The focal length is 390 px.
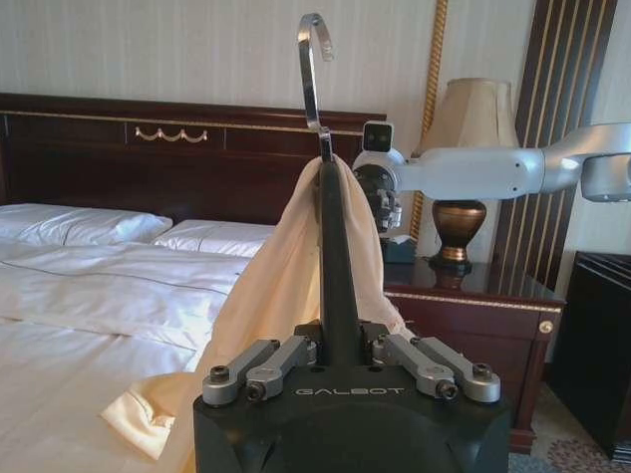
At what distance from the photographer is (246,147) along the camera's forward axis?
1800mm

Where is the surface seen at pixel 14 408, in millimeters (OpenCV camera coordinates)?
(-473, 271, 609)

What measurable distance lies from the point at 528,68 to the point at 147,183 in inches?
70.19

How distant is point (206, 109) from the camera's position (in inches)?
70.23

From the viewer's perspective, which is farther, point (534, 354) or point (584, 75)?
point (584, 75)

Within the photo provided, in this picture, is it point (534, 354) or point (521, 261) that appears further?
point (521, 261)

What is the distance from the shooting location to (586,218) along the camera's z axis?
1729 mm

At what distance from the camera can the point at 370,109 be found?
1761 mm

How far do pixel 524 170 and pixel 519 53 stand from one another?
53.06 inches

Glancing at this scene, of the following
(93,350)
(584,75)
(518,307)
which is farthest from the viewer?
(584,75)

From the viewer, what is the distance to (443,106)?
4.987 ft

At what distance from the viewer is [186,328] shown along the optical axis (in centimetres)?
84.1

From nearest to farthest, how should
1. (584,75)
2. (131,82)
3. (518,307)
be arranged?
(518,307) < (584,75) < (131,82)

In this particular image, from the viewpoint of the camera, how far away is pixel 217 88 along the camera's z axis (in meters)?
1.821

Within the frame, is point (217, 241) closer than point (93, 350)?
No

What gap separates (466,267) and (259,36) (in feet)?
4.408

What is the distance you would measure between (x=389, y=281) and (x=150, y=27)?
5.139 ft

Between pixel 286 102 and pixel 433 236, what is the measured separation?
3.004 feet

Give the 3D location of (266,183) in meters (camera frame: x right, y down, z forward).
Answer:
(-0.226, -0.245, 1.823)

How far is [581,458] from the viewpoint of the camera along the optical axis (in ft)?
4.660

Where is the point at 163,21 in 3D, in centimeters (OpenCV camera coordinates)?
(-68.9, -98.0, 178.7)

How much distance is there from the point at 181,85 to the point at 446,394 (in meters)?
1.988

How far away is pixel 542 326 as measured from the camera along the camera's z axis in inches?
51.45
